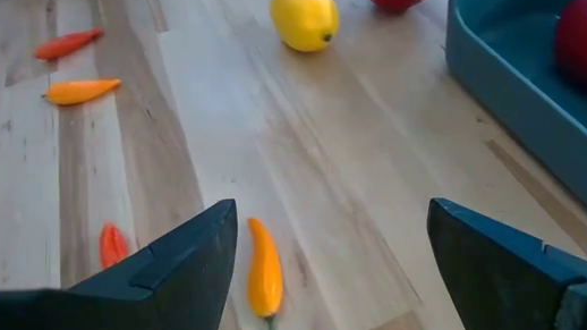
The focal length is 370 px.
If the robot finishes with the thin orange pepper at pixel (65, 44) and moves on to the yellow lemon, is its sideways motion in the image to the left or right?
Right

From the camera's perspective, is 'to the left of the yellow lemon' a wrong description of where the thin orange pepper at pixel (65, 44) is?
No

